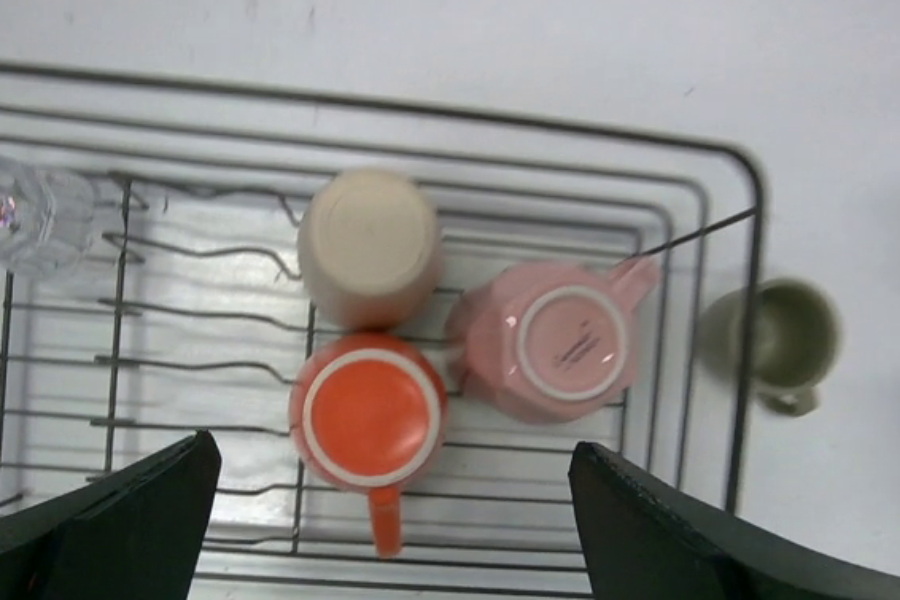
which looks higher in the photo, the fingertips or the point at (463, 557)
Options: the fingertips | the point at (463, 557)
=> the fingertips
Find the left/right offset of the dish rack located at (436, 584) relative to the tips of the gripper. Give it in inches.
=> 0.7 in right.
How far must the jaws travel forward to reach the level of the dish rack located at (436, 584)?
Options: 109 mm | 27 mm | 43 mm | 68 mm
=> 68 mm
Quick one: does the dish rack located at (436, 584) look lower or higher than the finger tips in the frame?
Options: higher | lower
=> lower
